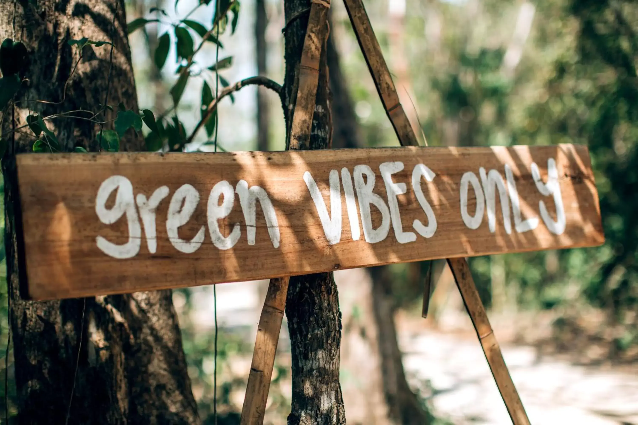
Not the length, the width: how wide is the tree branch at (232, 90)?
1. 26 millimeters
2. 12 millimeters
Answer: 2
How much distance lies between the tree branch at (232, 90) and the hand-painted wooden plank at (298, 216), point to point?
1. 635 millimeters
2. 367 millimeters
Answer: 2
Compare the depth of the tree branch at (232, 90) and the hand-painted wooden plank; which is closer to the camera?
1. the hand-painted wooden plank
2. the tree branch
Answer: 1
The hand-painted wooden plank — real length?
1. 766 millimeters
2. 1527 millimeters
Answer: 1
